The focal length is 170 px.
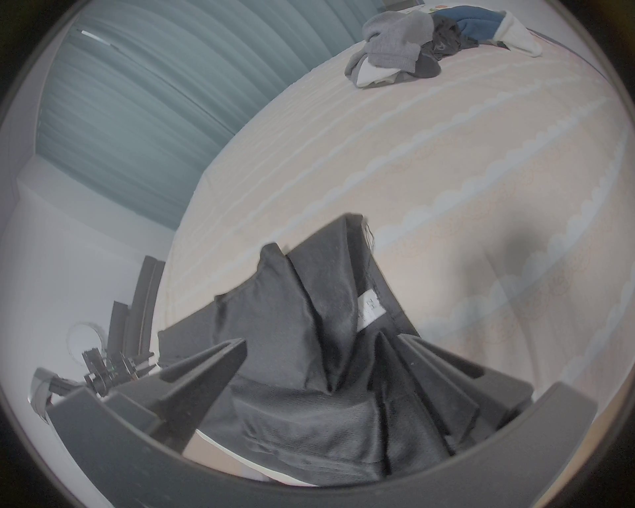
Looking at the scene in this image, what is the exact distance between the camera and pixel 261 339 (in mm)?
160

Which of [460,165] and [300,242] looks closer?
[460,165]

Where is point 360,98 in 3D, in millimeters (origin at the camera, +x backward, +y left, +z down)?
(-237, -78, -280)

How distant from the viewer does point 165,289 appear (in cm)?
56.0

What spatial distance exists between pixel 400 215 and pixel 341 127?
0.194 meters

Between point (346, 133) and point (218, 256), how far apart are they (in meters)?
0.307

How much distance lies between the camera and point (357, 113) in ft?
0.725

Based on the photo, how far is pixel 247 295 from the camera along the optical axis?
0.651 ft

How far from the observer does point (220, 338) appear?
19.0cm

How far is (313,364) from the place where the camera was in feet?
0.370

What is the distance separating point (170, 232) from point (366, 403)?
278.0 centimetres

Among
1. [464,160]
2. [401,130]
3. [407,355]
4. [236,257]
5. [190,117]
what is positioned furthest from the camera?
[190,117]

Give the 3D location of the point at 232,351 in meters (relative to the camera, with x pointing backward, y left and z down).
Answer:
(-0.077, 0.045, 0.051)

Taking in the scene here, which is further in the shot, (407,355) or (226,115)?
(226,115)

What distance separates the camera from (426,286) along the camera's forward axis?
0.336 ft

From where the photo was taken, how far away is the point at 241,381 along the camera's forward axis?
143 millimetres

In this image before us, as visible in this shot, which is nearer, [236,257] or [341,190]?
[341,190]

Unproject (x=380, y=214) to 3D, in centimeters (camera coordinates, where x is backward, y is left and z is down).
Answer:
(-14.1, -5.5, -3.4)

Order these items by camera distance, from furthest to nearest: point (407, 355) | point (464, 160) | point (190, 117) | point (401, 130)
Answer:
point (190, 117) > point (401, 130) > point (464, 160) > point (407, 355)

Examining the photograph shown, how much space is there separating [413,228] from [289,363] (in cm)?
14.7

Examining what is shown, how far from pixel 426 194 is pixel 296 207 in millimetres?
147

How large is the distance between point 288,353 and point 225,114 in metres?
1.645

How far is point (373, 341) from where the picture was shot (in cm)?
10.2
